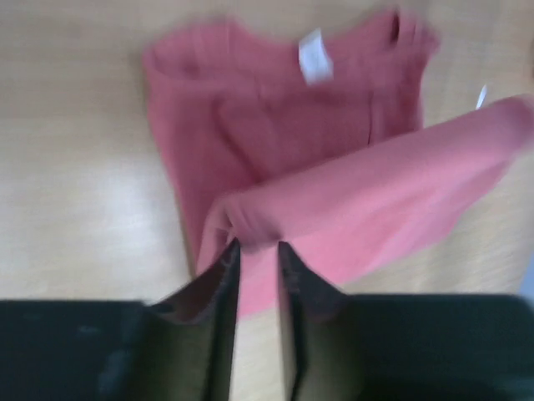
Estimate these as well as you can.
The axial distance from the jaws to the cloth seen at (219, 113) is one hundred twenty-nine millimetres.
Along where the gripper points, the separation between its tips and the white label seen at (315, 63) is one hundred seventy-nine millimetres.
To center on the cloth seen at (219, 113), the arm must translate left.
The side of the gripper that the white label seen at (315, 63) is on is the right.
